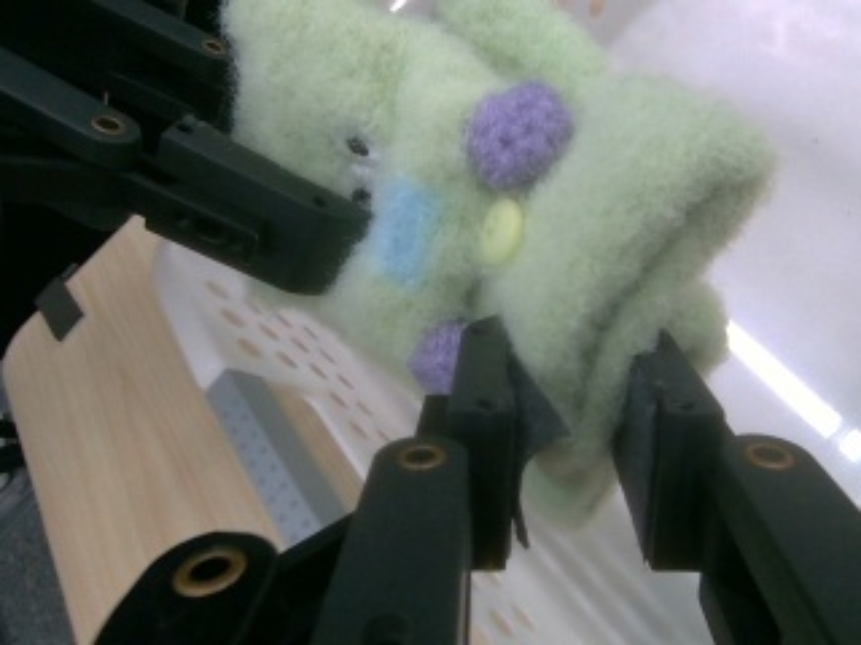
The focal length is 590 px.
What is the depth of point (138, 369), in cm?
30.1
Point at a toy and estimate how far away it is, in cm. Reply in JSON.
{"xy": [555, 178], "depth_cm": 8.8}
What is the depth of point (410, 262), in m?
0.12
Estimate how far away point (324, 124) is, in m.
0.12
